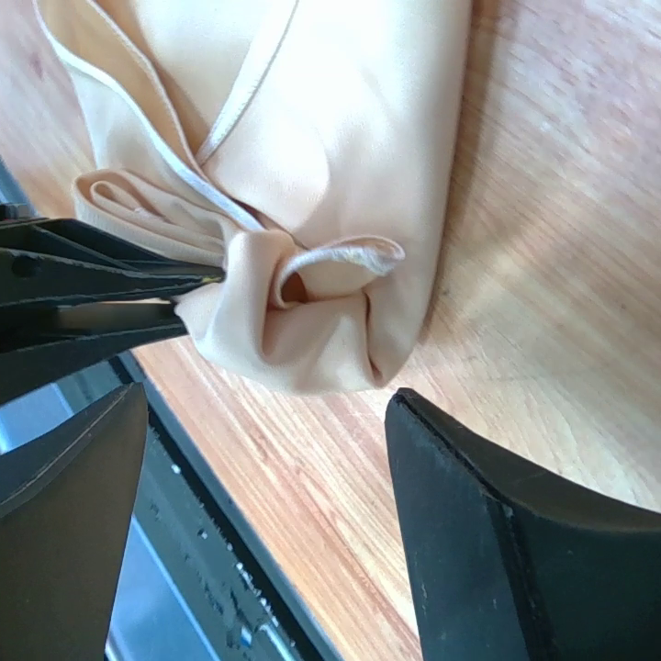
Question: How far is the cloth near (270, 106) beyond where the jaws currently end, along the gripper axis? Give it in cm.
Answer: Approximately 10.0 centimetres.

